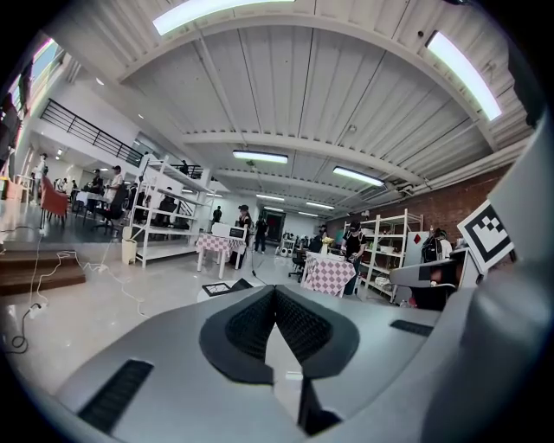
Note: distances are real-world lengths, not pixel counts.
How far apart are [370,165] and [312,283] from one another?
2.446 metres

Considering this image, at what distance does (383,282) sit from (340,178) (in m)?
2.813

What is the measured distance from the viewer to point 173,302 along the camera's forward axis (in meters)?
1.182

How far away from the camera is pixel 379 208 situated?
3.712 metres

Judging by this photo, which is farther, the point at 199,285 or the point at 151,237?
the point at 151,237

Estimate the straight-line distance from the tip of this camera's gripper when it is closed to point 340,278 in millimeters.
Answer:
2025

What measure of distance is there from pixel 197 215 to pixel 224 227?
6.018ft

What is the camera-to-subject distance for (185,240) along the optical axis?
348.3 centimetres

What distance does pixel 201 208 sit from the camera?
356.8 cm

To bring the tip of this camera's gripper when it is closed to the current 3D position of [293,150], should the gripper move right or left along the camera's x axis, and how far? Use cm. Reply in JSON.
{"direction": "right", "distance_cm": 46.2}

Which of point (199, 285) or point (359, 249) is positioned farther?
point (359, 249)

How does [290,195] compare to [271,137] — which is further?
[290,195]

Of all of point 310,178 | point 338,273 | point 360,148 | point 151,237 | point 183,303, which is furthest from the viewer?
point 310,178

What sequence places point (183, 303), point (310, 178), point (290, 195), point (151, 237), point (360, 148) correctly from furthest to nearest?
point (290, 195)
point (310, 178)
point (151, 237)
point (360, 148)
point (183, 303)

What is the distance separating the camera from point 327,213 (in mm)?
5217

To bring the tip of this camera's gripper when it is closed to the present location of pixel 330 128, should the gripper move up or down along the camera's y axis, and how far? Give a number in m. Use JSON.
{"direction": "up", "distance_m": 1.644}

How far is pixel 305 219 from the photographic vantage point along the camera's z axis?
18.144 feet

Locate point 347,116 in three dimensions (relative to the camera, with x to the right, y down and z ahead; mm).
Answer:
(1099, -1583, 1430)

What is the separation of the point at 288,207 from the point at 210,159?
337.9 centimetres

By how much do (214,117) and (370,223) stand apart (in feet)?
15.302

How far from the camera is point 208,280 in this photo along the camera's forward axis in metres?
2.010

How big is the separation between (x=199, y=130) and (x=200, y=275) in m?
2.987

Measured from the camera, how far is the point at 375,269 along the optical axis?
2.939 meters

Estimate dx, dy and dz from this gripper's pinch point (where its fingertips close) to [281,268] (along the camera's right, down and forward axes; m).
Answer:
(0.270, 1.270, 3.646)

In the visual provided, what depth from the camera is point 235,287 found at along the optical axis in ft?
1.938

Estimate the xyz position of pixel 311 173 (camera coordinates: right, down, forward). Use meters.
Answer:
(1.109, -1.456, 3.510)

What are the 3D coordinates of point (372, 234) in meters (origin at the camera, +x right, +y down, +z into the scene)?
(2.869, 0.281, 3.199)
